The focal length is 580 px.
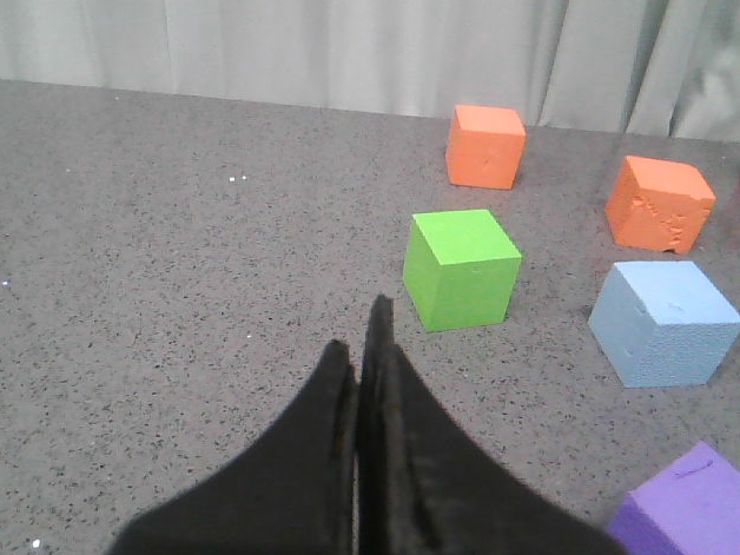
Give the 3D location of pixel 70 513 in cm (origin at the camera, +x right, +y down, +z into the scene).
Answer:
(-14.9, 11.7, 29.5)

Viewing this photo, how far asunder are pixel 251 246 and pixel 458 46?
0.355m

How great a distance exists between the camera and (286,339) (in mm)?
396

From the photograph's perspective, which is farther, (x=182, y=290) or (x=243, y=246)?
(x=243, y=246)

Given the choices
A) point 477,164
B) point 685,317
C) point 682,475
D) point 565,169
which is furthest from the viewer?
point 565,169

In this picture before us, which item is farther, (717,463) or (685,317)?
(685,317)

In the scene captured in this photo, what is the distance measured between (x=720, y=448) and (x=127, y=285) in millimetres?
407

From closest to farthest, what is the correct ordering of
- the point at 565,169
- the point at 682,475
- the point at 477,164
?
1. the point at 682,475
2. the point at 477,164
3. the point at 565,169

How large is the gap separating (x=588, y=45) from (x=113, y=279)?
54.4cm

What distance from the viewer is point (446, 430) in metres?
0.086

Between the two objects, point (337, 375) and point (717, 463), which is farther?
point (717, 463)

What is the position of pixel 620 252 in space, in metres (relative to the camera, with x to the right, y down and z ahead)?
(0.220, -0.022, 0.510)

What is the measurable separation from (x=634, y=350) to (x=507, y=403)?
0.090 m

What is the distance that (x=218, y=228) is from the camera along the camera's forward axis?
488 mm

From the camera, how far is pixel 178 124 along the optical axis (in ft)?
2.057

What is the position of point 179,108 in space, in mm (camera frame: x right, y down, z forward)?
(-218, -193, 658)

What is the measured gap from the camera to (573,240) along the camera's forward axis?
0.519 m

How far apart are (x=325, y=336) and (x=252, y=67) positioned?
40.5cm

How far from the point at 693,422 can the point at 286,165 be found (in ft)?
1.344

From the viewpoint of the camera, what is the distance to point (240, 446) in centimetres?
33.1

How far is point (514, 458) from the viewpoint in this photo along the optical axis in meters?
0.340

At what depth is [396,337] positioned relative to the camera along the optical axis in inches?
15.97

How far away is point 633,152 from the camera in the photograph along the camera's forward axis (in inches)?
26.33
